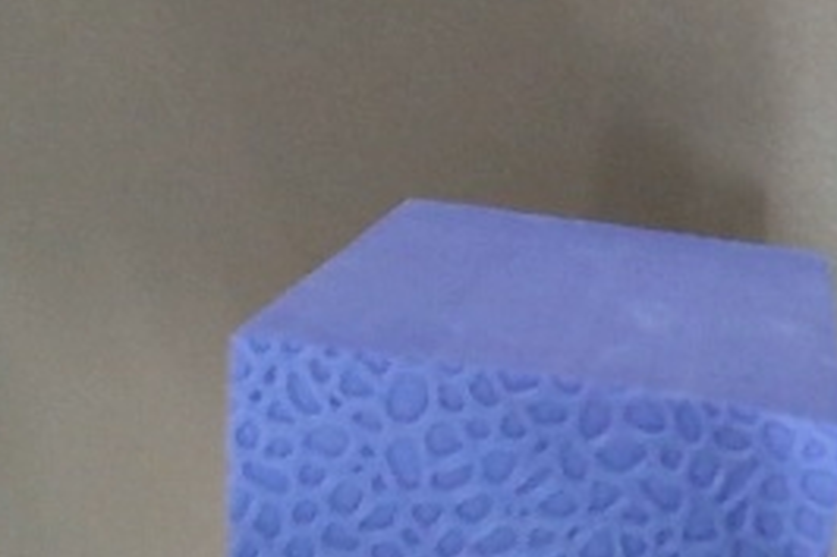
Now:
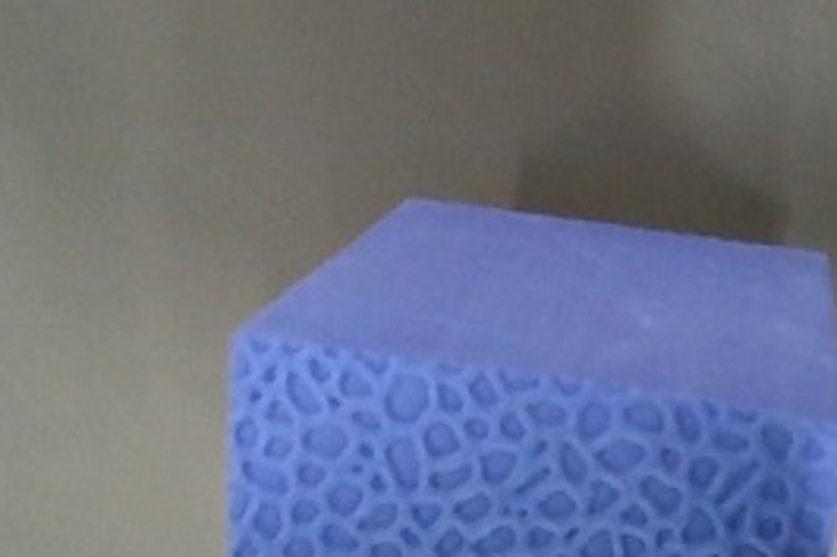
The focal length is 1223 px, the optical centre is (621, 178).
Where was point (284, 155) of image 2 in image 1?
out of view
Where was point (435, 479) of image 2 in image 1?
moved
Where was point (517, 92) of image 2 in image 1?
out of view
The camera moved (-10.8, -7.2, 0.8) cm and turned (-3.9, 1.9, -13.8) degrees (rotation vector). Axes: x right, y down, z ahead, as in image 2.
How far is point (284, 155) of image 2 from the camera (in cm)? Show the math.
Same point in image 1: out of view, so can't triangulate
Depth by eye: about 18.7 cm
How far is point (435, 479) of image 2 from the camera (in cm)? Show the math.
Same point in image 1: it moved, so can't triangulate
Depth by eye: about 11.4 cm
